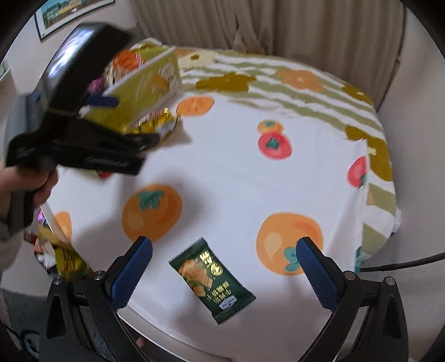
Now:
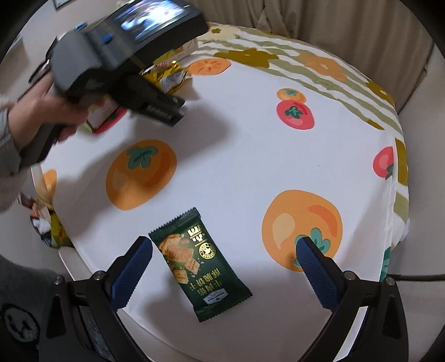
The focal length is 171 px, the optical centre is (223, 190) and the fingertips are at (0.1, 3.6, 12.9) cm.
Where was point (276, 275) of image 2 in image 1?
[272, 281]
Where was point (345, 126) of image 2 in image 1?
[320, 147]
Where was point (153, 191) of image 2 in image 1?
[166, 228]
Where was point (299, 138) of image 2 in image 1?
[279, 168]
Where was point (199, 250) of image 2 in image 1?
[210, 270]
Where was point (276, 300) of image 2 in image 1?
[275, 300]
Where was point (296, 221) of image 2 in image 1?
[282, 237]
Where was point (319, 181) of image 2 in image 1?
[299, 201]
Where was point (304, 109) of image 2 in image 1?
[282, 138]
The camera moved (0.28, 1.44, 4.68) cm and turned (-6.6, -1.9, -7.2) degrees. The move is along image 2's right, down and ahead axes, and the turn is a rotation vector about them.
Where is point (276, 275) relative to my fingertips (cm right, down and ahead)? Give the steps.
In image 1: (272, 281)
Lens distortion: too large to triangulate
Depth ≈ 13.4 cm
Right of the camera ≈ 4.8 cm
Down from the camera ≈ 7.6 cm
Offset = (right, down, depth) - fingertips = (4.8, 7.6, 13.4) - (0.1, 3.6, 12.9) = (4.7, 4.0, 0.5) cm
Between the fingers? no
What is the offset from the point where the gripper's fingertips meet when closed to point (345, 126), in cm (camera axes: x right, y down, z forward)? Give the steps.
In image 1: (320, 147)
Lens distortion: too large to triangulate
Depth ≈ 19.7 cm
Right of the camera ≈ 18.5 cm
Down from the camera ≈ -9.6 cm
Offset = (right, down, depth) - fingertips = (18.5, -9.6, 19.7) - (0.1, 3.6, 12.9) = (18.4, -13.2, 6.8) cm
Between the fingers? no
